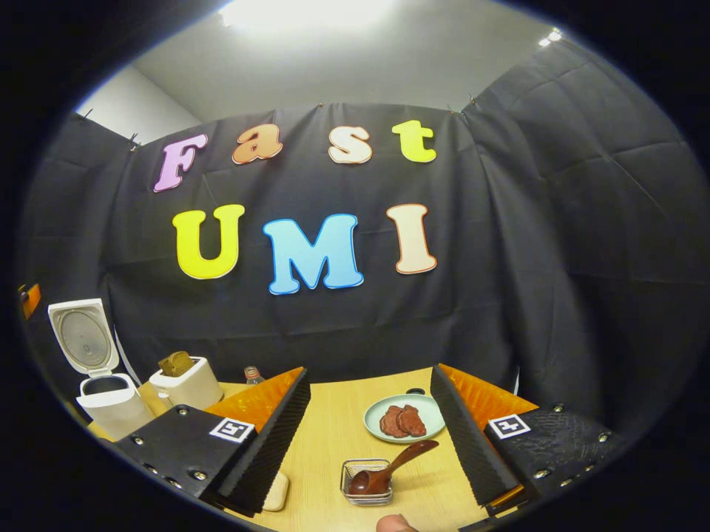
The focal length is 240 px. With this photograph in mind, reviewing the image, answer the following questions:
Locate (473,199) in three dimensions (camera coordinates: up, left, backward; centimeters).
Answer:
(31.7, -49.1, -87.1)

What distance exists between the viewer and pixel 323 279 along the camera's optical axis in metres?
0.838

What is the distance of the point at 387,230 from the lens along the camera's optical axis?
2.841 feet

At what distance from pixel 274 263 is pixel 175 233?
0.498 meters

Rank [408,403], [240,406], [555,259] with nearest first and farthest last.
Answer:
1. [240,406]
2. [408,403]
3. [555,259]

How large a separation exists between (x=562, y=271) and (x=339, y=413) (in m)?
0.819

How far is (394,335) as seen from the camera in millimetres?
832

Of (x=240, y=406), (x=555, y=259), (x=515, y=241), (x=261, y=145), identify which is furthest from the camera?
(x=261, y=145)

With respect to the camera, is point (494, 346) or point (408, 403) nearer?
point (408, 403)

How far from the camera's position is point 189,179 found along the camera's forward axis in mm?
807

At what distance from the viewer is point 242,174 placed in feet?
2.766

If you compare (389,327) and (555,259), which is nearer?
(555,259)

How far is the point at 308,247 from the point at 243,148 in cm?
61.7

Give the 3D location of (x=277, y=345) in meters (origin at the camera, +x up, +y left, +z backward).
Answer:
(-0.332, 0.290, -0.806)

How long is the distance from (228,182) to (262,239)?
1.107 feet

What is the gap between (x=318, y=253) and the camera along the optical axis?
84.3cm

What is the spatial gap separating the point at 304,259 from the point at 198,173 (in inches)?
27.16

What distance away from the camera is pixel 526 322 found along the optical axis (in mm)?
619

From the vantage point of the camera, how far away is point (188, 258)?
31.11 inches

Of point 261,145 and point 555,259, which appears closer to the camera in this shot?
point 555,259

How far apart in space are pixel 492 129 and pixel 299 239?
3.374 ft

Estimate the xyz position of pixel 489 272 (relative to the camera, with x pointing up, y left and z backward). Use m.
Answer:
(-0.026, -0.516, -0.815)

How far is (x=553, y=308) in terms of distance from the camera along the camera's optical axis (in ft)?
1.808
